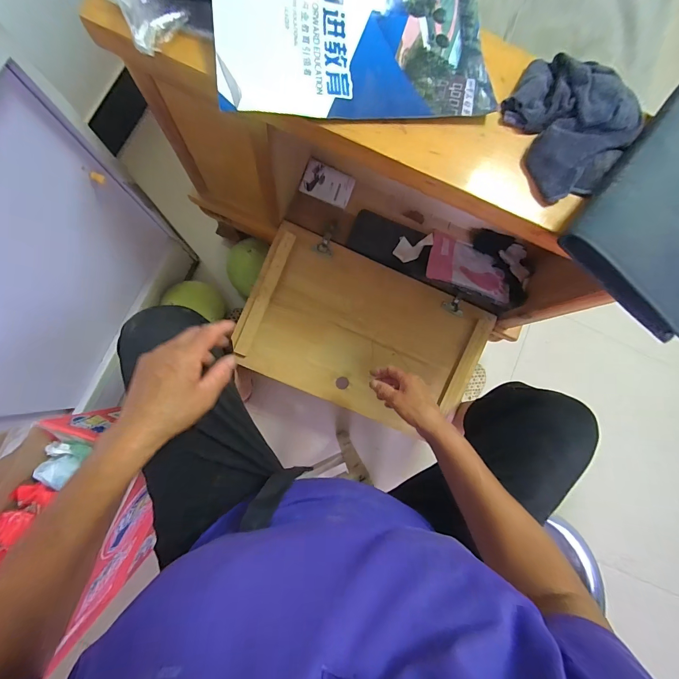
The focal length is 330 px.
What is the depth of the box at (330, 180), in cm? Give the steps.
Edge pixels: (303, 174), (351, 195)
Actual size ≈ 10.8 cm
Size in the image = √((351 − 303)² + (195 − 174)²) = 52 px
Depth = focal length × actual size / size in the image = 330 × 10.8 / 52 = 68.5 cm
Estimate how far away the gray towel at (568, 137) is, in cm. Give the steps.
Edge pixels: (614, 70), (528, 175)
Actual size ≈ 14.3 cm
Size in the image = √((614 − 528)² + (175 − 70)²) = 136 px
Depth = focal length × actual size / size in the image = 330 × 14.3 / 136 = 34.7 cm
